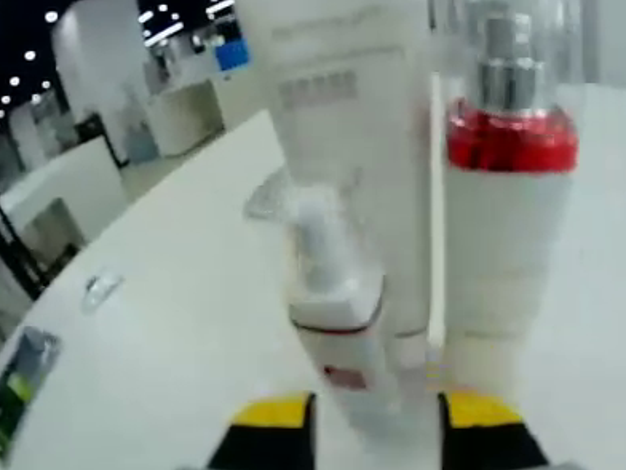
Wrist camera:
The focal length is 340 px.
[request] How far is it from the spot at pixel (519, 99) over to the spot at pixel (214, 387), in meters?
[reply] 0.204
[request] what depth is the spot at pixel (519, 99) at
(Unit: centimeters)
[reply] 6.4
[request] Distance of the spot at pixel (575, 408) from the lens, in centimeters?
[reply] 10.7
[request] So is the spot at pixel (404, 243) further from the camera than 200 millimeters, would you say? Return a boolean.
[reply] false
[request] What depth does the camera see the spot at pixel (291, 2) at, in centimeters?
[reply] 7.4
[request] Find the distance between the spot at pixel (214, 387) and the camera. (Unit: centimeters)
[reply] 18.3
